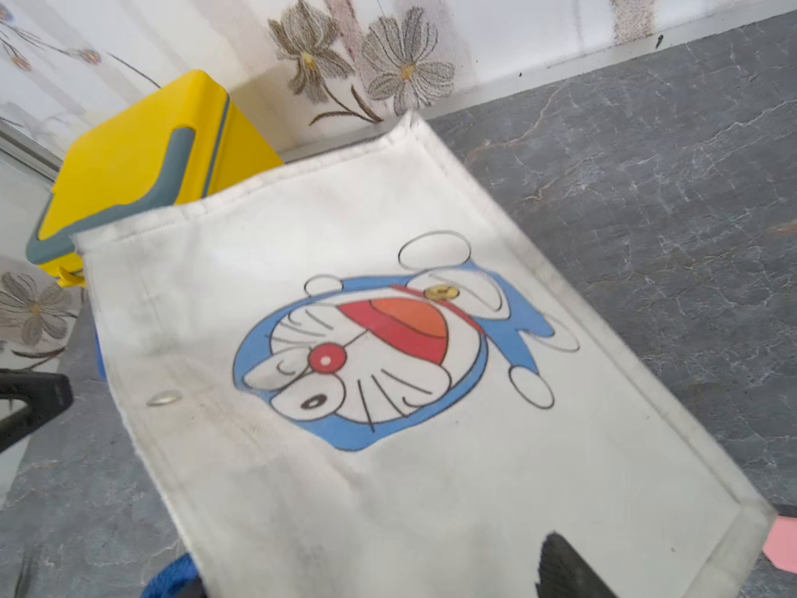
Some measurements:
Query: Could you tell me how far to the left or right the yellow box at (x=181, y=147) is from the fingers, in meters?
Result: left by 0.173
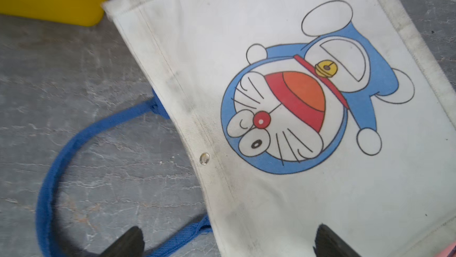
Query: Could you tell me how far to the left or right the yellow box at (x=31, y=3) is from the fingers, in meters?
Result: left by 0.211
